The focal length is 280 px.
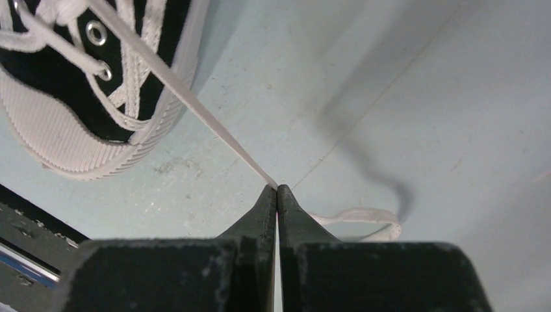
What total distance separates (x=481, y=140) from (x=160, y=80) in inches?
7.02

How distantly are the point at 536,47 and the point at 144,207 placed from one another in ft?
0.84

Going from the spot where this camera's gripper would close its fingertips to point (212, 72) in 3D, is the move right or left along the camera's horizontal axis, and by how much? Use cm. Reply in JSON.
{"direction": "left", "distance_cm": 3.7}

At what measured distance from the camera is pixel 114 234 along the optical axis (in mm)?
221

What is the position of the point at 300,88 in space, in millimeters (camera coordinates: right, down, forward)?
(13, -39, 161)

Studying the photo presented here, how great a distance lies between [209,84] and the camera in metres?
0.16

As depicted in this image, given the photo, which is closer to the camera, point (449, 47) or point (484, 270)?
point (449, 47)

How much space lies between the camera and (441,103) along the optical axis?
0.16 metres

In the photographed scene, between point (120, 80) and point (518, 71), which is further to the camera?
point (518, 71)

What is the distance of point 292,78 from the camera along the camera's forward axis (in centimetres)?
15.9

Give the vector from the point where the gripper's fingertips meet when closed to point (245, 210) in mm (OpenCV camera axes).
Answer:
(-22, 21, 50)

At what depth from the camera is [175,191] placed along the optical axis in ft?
0.65

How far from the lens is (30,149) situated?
0.487 feet

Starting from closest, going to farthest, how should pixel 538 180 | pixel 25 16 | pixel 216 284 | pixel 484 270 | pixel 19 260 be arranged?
pixel 216 284 → pixel 25 16 → pixel 538 180 → pixel 484 270 → pixel 19 260

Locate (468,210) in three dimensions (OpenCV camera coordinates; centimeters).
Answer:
(12.6, 3.6, 18.3)

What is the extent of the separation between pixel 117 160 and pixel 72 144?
23 millimetres

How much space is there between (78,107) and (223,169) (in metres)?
0.09

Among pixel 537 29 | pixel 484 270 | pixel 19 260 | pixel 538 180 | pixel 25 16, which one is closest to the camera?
pixel 25 16

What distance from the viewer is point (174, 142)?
7.18 inches

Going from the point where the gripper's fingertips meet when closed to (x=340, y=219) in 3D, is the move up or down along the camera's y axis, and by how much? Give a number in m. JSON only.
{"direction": "down", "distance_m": 0.026}

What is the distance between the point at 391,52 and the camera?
0.15 m

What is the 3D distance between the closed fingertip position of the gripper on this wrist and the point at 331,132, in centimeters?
5.1

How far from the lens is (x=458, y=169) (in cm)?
17.2

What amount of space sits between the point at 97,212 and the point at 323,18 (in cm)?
21.1

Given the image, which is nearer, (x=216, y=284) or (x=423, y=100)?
(x=216, y=284)

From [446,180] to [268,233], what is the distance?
0.470ft

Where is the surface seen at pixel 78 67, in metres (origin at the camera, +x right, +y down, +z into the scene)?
(-0.089, -0.040, 0.124)
